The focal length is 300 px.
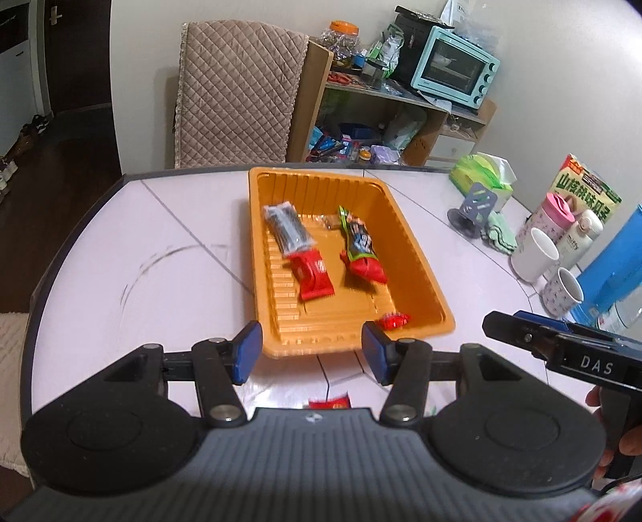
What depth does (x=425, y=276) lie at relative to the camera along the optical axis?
34.9cm

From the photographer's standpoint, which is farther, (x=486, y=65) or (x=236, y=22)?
(x=486, y=65)

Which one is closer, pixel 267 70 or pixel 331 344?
pixel 331 344

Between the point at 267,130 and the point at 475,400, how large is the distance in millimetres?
1126

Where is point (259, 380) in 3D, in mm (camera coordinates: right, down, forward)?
(-56, 130, 285)

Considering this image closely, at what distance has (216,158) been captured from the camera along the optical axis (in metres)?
1.056

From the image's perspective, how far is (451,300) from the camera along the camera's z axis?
422 millimetres

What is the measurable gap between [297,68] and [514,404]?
109.5 cm

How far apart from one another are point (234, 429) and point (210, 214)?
0.403m

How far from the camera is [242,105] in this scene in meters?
0.944

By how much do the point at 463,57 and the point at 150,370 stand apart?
1.422 metres

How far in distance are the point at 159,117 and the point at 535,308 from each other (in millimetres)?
1441

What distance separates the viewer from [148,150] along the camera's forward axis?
1174 millimetres

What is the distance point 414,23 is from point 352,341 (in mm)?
1231

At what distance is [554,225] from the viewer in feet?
1.607

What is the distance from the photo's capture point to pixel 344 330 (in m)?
0.345

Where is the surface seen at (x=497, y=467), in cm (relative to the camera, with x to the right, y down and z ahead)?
(3.4, 3.9, 3.7)

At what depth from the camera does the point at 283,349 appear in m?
0.246

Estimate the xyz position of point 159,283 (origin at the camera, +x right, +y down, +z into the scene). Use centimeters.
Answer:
(-18.8, 3.6, 32.8)

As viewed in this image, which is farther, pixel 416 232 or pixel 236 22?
pixel 236 22

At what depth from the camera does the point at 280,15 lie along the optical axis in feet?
2.927

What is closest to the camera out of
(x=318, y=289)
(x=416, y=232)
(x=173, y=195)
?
(x=318, y=289)

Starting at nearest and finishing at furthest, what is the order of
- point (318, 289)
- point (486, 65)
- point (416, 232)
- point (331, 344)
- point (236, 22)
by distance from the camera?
1. point (331, 344)
2. point (318, 289)
3. point (416, 232)
4. point (236, 22)
5. point (486, 65)
